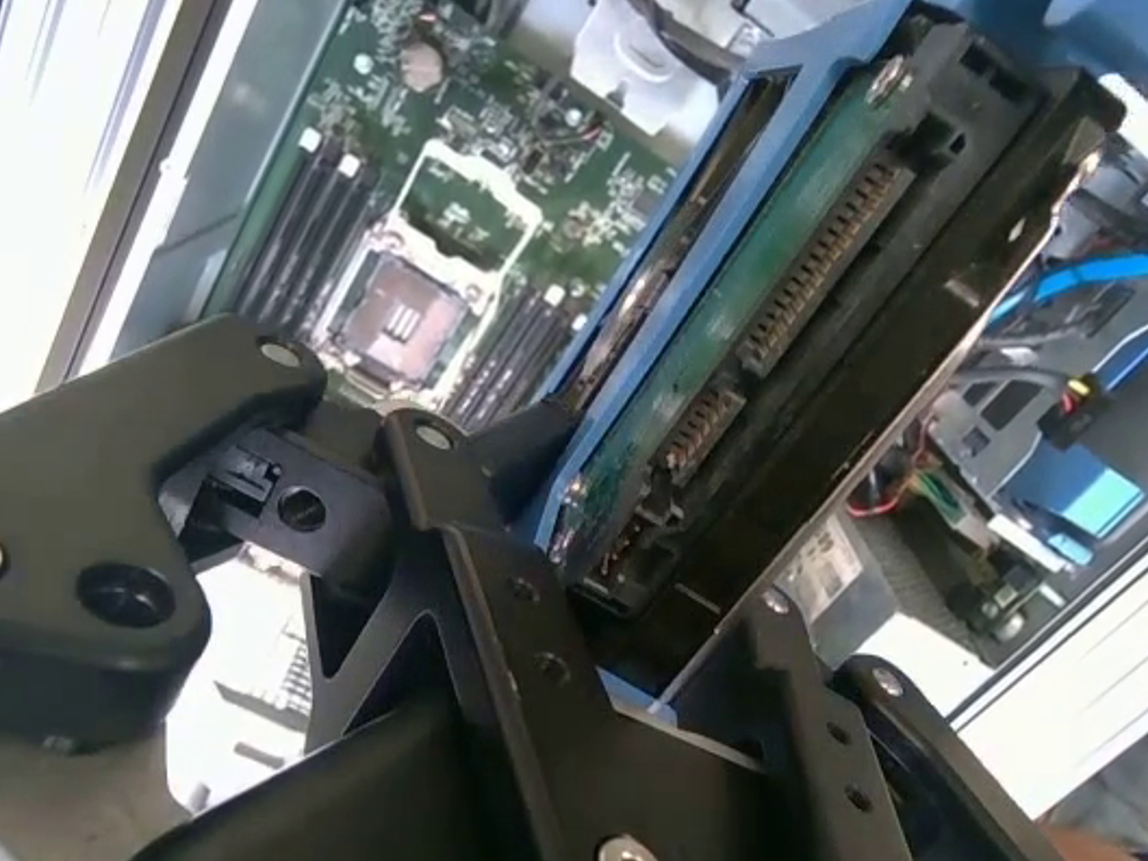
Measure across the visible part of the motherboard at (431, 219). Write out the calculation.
True size: about 19.2 cm
Opposite edges: (338, 373), (528, 62)
Apparent size = sqrt((528 - 338)^2 + (373 - 62)^2) = 364 px
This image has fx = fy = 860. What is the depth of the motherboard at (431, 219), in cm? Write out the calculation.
Distance from the camera = focal length * true size / apparent size = 860 * 19.2 / 364 = 45.4 cm
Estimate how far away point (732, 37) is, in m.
0.33
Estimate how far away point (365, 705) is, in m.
0.09
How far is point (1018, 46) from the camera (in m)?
0.09
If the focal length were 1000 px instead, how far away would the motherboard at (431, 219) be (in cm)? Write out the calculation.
Distance from the camera = focal length * true size / apparent size = 1000 * 19.2 / 364 = 52.7 cm
